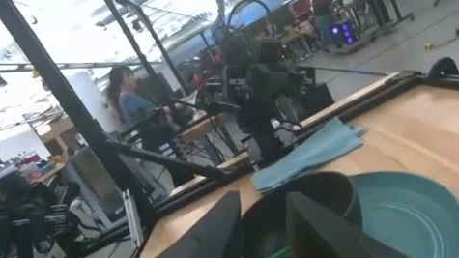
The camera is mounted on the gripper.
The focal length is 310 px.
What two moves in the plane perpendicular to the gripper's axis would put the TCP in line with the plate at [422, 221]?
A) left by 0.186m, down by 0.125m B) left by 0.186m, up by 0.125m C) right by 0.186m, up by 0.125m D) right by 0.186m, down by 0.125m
D)
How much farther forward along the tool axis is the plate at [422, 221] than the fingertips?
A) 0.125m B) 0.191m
B)
